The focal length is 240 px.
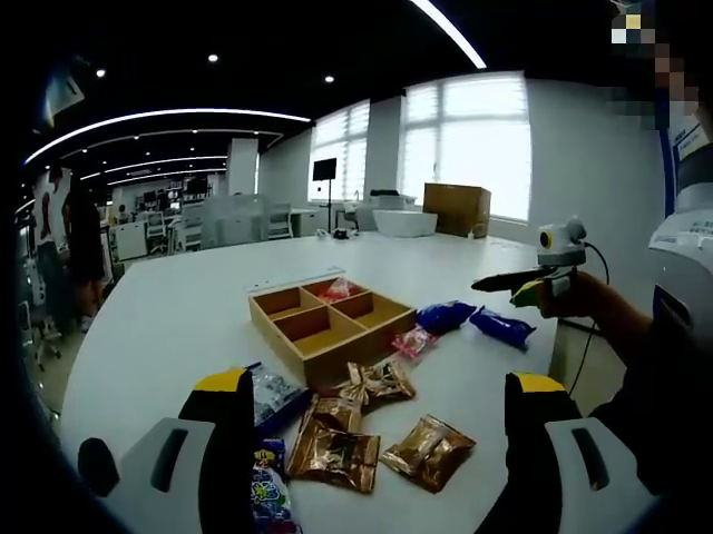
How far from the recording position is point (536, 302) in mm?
224

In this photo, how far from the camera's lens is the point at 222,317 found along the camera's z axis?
371 millimetres

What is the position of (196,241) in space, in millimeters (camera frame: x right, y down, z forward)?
(-2214, -314, 2271)

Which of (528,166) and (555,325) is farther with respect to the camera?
(528,166)

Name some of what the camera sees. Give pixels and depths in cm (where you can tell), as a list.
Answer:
- printed candy packet (267, 491)
- tabletop (167, 312)
- brown foil packets (429, 452): 15.3 cm
- wooden tray (322, 323): 36.5 cm

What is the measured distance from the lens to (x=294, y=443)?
16.7 centimetres

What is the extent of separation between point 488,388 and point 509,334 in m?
0.127

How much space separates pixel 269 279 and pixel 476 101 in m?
2.904

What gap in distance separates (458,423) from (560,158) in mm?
2566

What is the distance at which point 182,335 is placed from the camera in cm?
28.8

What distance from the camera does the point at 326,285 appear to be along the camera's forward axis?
481 mm

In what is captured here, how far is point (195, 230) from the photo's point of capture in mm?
2287

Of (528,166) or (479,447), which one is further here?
(528,166)

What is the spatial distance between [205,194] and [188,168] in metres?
1.240

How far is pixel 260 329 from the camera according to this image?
344mm

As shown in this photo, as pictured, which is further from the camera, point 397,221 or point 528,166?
point 528,166

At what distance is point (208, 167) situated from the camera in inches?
191.23

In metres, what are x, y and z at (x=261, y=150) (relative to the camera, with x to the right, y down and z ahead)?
(-3.478, -3.559, 5.894)
